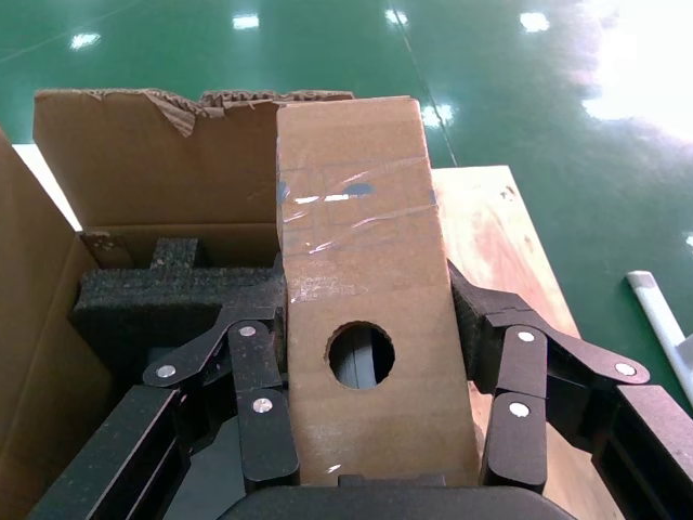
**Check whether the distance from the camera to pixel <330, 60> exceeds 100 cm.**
yep

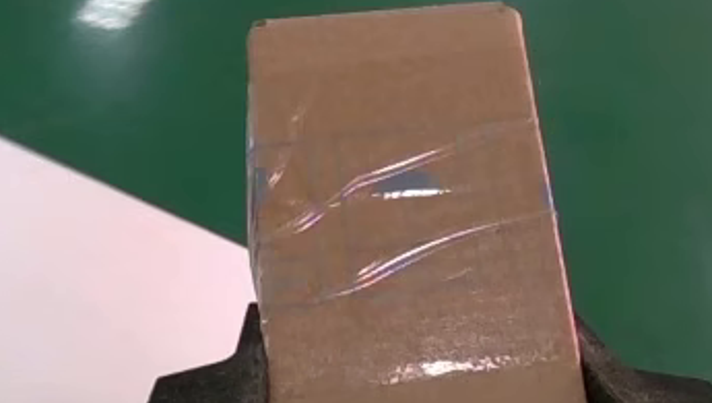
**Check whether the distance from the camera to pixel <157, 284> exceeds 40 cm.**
yep

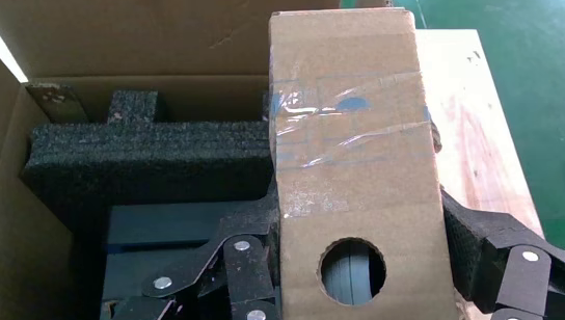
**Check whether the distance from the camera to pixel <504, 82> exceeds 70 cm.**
yep

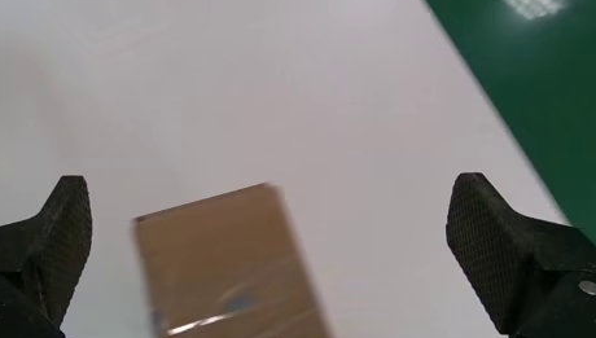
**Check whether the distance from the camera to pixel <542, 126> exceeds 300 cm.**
nope

